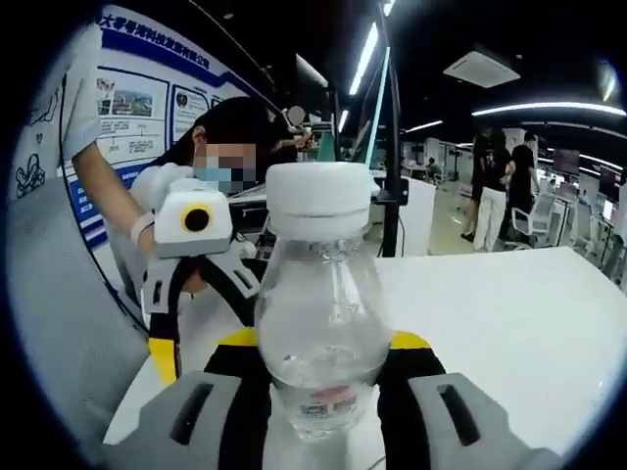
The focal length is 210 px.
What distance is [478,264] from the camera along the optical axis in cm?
35.3

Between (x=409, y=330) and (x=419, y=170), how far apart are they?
5.282m

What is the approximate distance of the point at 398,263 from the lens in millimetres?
384

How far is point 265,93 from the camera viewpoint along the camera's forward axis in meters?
3.027

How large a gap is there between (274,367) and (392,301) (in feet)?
0.832

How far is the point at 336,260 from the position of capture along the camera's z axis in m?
0.061

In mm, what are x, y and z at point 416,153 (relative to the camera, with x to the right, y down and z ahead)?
(2365, -2166, 4495)

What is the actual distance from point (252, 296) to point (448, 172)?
5.496m

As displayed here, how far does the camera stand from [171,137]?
4.264ft

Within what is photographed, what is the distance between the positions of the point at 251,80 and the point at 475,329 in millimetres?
3841

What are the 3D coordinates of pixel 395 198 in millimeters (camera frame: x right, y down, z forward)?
(164, -93, 441)

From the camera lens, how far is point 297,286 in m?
0.062

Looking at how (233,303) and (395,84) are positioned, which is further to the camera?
(395,84)

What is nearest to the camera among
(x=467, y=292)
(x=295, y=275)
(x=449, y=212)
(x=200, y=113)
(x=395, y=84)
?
(x=295, y=275)

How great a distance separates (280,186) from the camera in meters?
0.056

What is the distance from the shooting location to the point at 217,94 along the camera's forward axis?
185.1 cm

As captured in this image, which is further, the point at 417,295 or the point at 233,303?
the point at 417,295

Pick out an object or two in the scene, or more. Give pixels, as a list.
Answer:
- table (509, 323)
